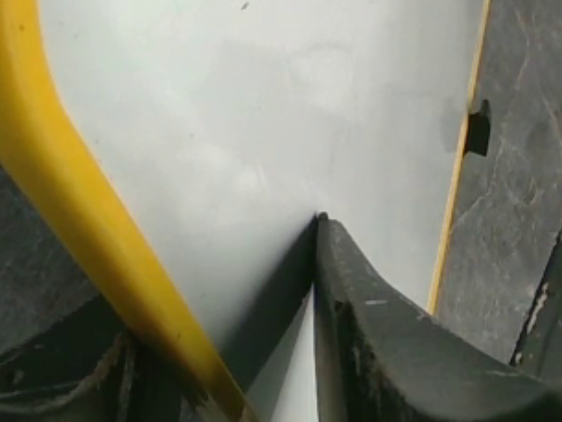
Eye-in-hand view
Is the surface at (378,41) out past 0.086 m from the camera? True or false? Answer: True.
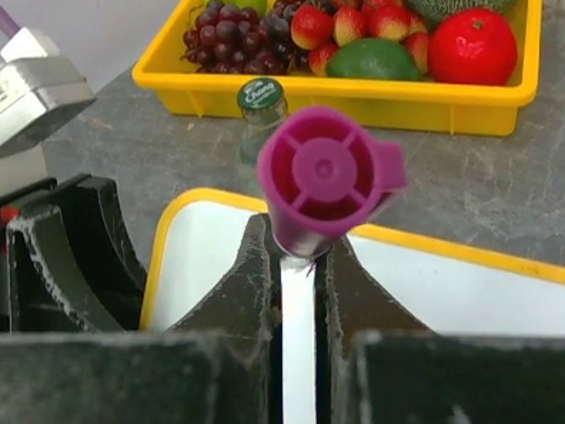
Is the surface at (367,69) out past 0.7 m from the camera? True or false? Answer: False.
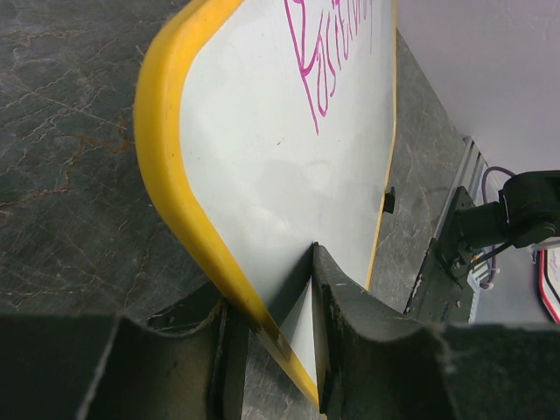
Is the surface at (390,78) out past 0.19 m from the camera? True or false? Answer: True.
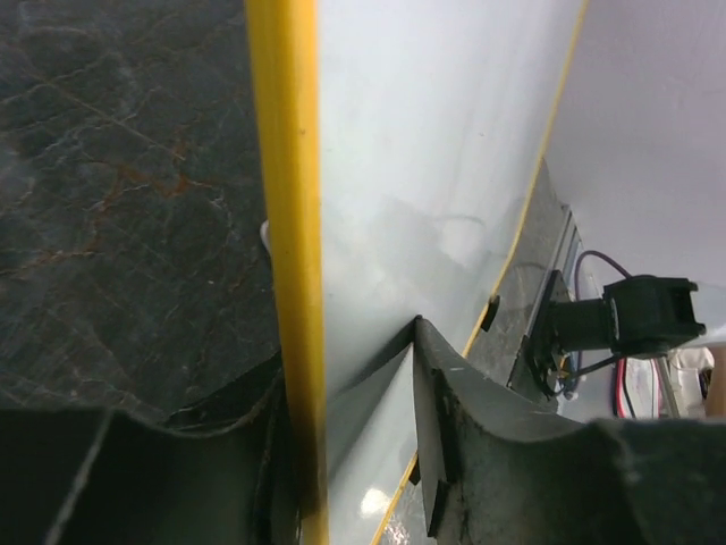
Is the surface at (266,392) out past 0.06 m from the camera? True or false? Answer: True.
